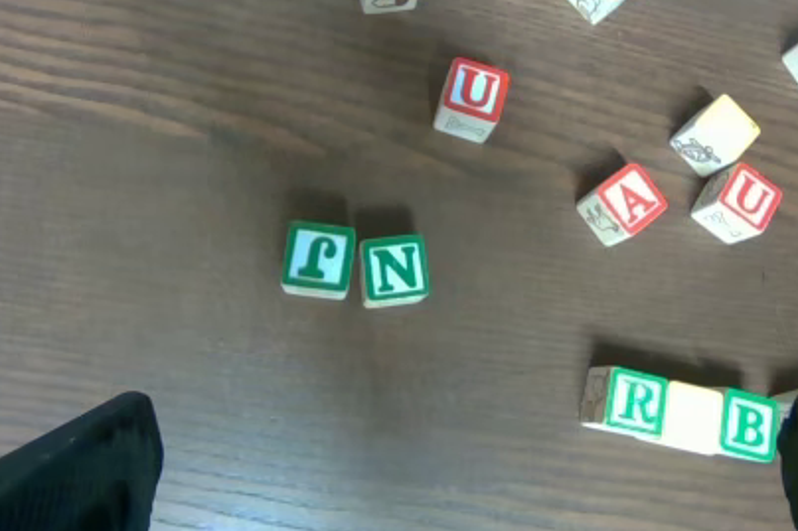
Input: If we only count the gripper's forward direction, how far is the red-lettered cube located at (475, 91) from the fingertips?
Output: The approach-axis offset between the TCP and the red-lettered cube located at (475, 91) is 25.1 centimeters.
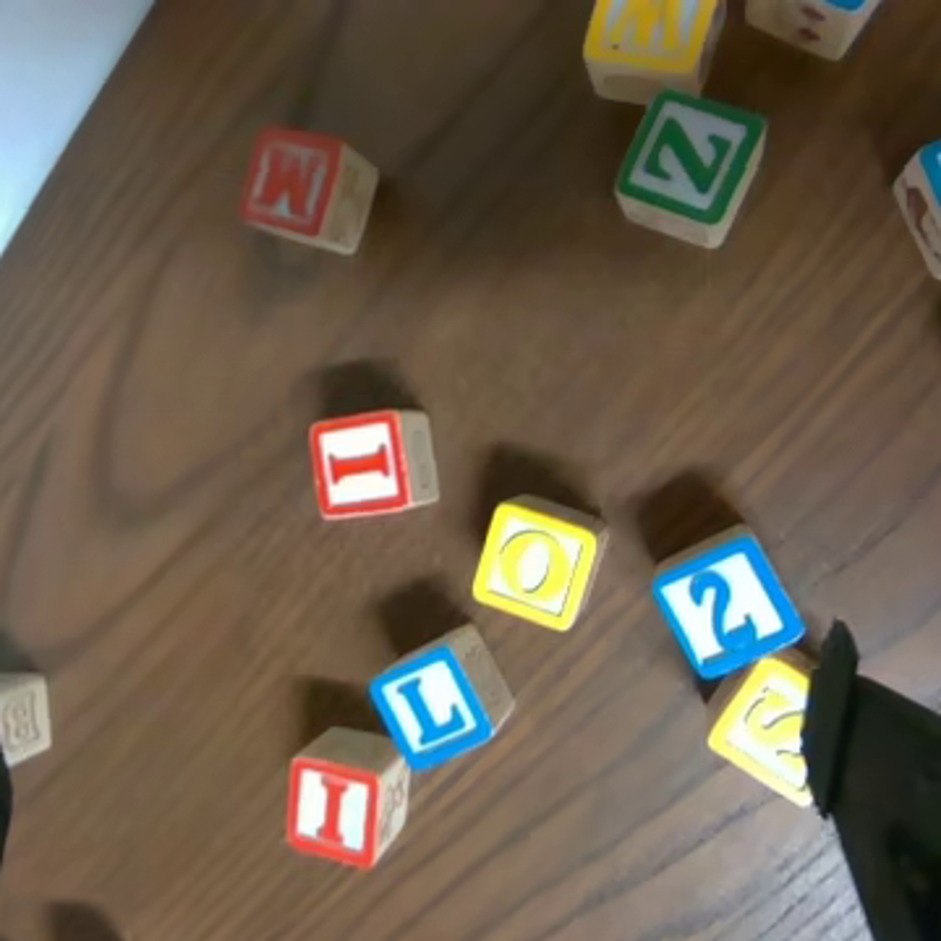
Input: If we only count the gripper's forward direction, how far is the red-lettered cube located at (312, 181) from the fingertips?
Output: The approach-axis offset between the TCP and the red-lettered cube located at (312, 181) is 20.1 centimeters.
